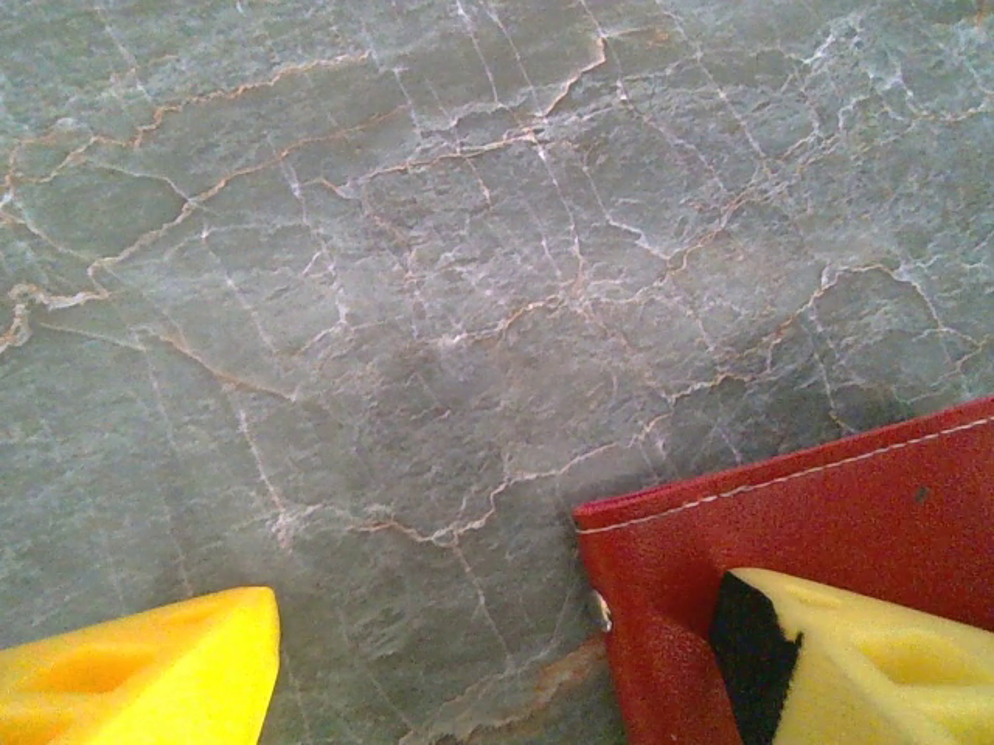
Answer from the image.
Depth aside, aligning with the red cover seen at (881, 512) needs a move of 0.061 metres to the right and 0.010 metres up.
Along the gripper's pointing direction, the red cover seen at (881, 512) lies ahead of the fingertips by 0.009 metres.
